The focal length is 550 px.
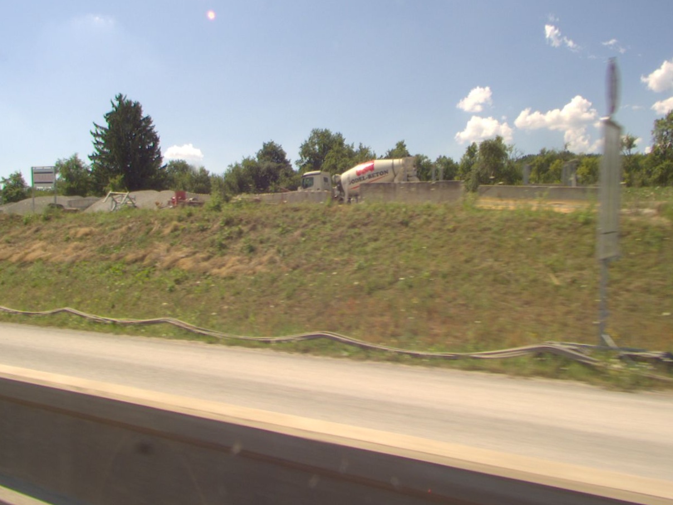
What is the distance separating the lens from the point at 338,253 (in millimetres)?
16513

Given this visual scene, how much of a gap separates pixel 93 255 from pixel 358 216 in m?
10.7

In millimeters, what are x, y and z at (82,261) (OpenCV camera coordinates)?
(-9868, 323, 20832)

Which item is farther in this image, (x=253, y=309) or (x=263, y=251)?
(x=263, y=251)

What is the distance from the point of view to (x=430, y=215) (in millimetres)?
17184

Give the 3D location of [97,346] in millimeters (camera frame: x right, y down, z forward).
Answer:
(-4072, 1546, 9180)

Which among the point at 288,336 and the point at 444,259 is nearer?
the point at 288,336

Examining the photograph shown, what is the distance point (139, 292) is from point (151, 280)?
2.90 feet

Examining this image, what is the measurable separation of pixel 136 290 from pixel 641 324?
534 inches

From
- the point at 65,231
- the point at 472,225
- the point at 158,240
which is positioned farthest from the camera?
the point at 65,231

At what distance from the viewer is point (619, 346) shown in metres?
9.76

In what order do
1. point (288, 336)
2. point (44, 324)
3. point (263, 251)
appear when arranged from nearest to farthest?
point (288, 336) → point (44, 324) → point (263, 251)

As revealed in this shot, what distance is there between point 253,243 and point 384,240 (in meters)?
4.63

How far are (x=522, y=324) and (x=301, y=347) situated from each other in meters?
4.65

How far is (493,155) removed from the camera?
214 ft

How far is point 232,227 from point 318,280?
20.2ft

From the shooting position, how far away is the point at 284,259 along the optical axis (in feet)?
55.1

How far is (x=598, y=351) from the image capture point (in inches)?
337

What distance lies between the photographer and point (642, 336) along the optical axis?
9905 millimetres

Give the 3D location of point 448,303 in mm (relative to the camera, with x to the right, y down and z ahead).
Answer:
(2554, 1114, 12638)

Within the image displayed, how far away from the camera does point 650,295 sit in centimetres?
1137

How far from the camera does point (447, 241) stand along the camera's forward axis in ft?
51.3

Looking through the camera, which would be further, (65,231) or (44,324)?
(65,231)
